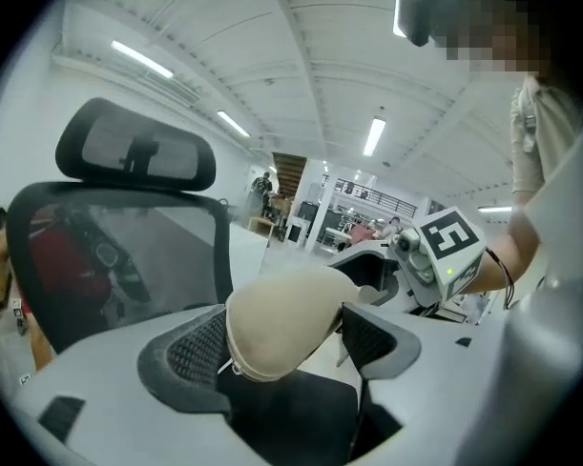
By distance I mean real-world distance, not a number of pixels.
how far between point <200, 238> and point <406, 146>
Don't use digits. Three hundred fifty-two centimetres.
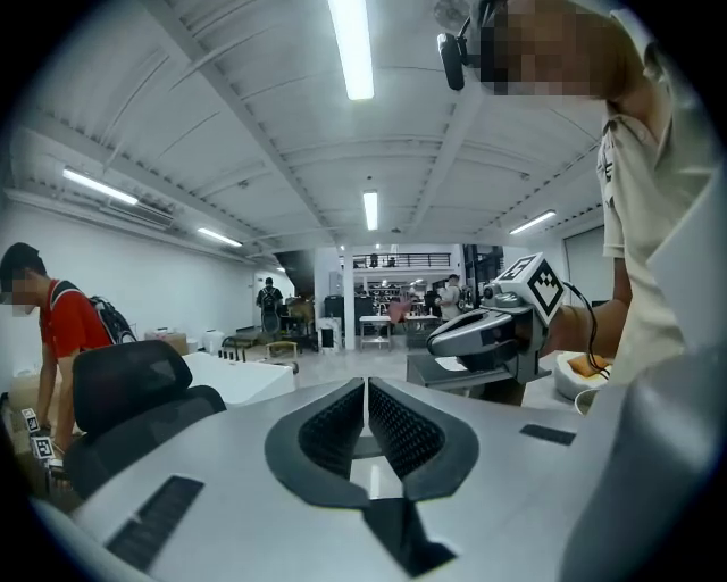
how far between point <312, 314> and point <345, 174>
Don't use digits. Three hundred thirty-eight centimetres.
